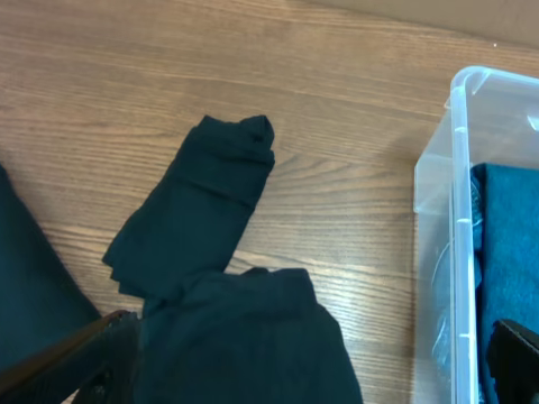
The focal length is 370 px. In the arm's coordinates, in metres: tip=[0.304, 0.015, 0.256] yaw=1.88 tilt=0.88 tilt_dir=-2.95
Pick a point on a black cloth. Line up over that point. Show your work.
Black cloth: at (241, 340)
Where the gripper would land: (272, 353)
Offset right in the picture ≈ -0.026 m
Offset up in the picture ≈ 0.009 m
Picture right, in the arm's axes = (cos(yaw), sin(yaw)) = (cos(1.88), sin(1.88)) = (-0.304, 0.953)
Picture up, in the arm's axes = (-sin(yaw), cos(yaw)) = (-0.953, -0.304)
Move = offset right × picture right + offset up × picture up = -0.026 × (-0.304, 0.953) + 0.009 × (-0.953, -0.304) = (-0.001, -0.028) m
Goal = tip + move = (0.304, 0.015) + (-0.001, -0.028) = (0.303, -0.013) m
Length of the move = √((-0.001)² + (-0.028)²) = 0.028 m
Lined up before moving (within 0.02 m)? 0.028 ≥ 0.02, so no
